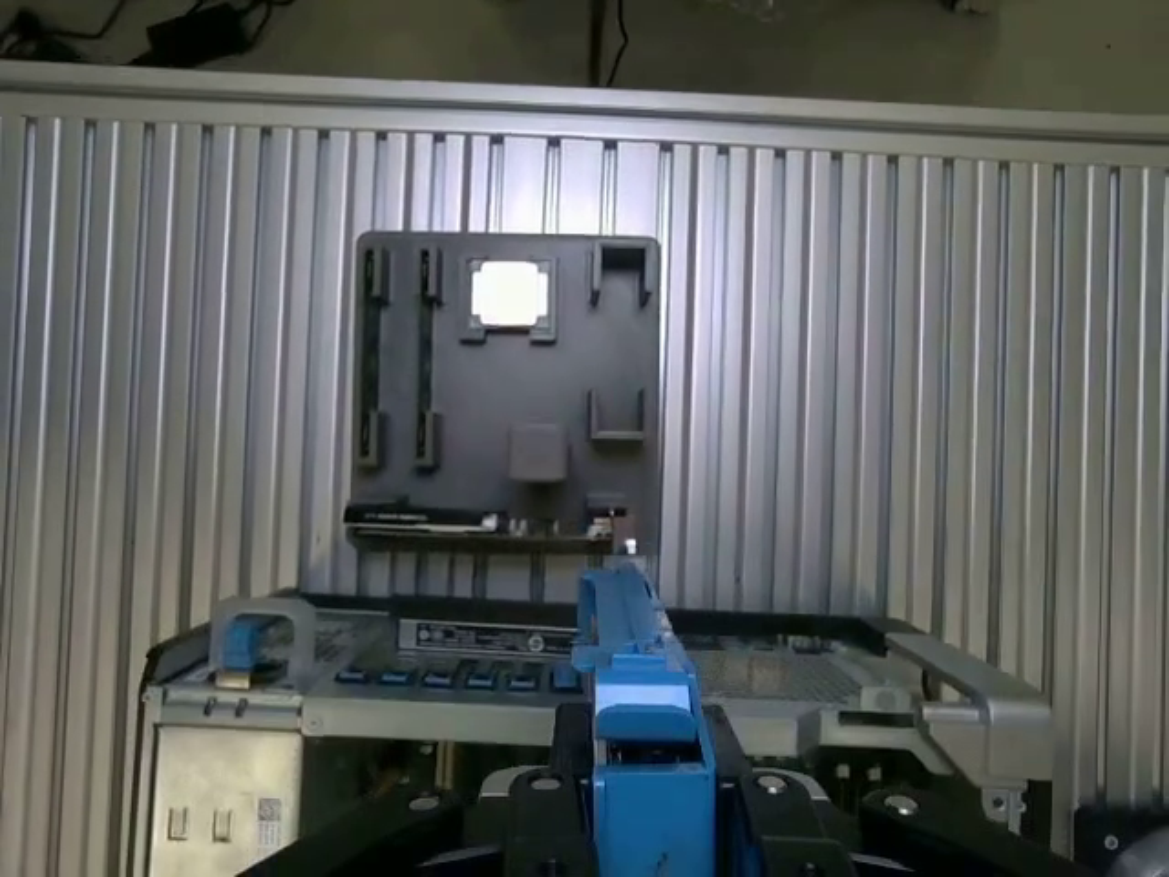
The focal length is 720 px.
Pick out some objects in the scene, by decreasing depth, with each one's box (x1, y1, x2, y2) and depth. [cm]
1. black power adapter: [139, 2, 252, 68], 129.8 cm
2. metal server chassis: [135, 572, 1052, 877], 31.9 cm
3. metal server chassis: [139, 566, 1089, 877], 10.2 cm

